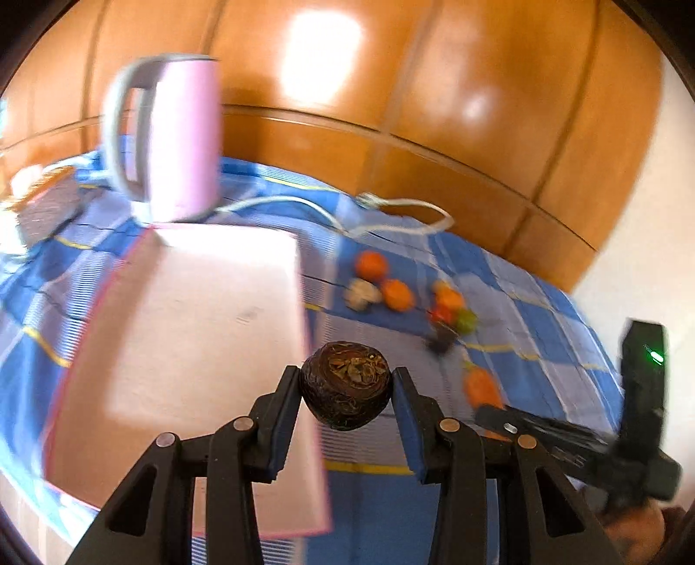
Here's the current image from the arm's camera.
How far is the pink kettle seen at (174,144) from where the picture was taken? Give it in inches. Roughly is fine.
The pink kettle seen at (174,144) sits about 9 inches away.
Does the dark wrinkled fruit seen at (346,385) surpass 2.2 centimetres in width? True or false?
true
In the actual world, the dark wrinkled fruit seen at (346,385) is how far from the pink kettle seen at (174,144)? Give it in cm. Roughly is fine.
roughly 33 centimetres
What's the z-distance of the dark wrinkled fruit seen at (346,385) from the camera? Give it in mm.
About 107 millimetres from the camera.
